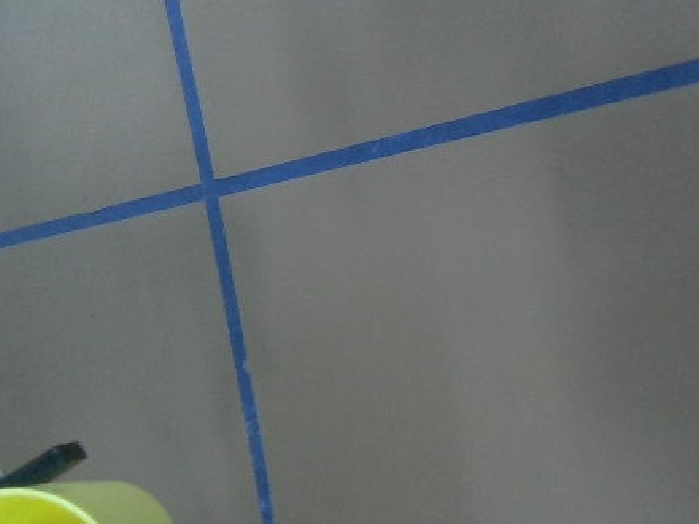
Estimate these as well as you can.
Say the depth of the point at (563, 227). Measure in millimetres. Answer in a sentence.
The distance between the lens and the point at (563, 227) is 333 millimetres.
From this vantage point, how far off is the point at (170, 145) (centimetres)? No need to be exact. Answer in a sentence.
From where the picture was taken, the point at (170, 145) is about 44 centimetres away.
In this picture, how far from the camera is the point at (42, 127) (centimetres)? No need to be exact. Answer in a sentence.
From the lens, the point at (42, 127) is about 49 centimetres away.
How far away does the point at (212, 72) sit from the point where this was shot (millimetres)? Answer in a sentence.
Along the camera's viewing axis, the point at (212, 72) is 421 millimetres out.
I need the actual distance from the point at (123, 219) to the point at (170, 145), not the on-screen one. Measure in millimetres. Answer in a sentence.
From the point at (123, 219) to the point at (170, 145) it is 59 millimetres.
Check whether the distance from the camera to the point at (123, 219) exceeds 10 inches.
yes
